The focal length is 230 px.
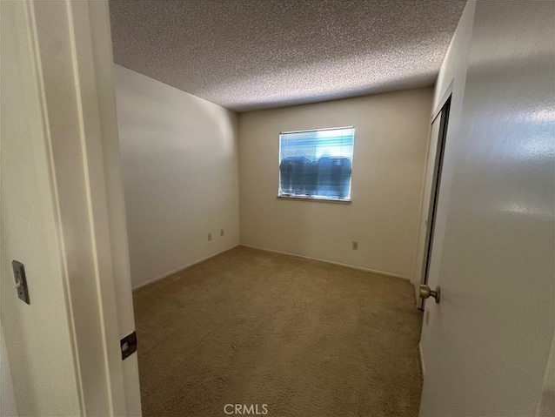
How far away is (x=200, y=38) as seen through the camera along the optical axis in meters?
1.74

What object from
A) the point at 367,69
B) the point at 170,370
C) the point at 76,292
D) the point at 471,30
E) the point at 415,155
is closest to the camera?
the point at 76,292

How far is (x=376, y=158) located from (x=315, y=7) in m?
2.01

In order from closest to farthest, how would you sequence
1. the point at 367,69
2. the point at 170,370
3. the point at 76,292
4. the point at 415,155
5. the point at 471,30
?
the point at 76,292 → the point at 471,30 → the point at 170,370 → the point at 367,69 → the point at 415,155

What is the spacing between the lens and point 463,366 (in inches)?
20.7

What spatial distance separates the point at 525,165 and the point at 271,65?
2266 millimetres

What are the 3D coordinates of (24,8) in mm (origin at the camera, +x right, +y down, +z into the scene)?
(-381, -302, 342)

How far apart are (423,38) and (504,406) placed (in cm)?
220

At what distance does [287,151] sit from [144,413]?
3.27 metres

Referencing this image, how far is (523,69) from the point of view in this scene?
0.37 metres

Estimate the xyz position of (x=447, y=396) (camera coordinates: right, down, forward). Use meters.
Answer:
(0.46, 0.51, 0.61)

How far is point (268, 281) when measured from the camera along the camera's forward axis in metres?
2.88

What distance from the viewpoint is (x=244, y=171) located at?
159 inches

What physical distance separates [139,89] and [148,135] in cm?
48

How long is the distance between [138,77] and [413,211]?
11.6 feet

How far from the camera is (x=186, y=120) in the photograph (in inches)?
119

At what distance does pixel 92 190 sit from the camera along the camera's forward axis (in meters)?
0.42

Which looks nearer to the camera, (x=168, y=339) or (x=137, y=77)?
(x=168, y=339)

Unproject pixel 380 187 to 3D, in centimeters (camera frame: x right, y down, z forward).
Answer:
(137, -28, 301)

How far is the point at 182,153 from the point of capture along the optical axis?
3.02m

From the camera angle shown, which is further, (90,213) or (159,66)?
(159,66)

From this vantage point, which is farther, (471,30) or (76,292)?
(471,30)

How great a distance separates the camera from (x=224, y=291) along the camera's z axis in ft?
8.65
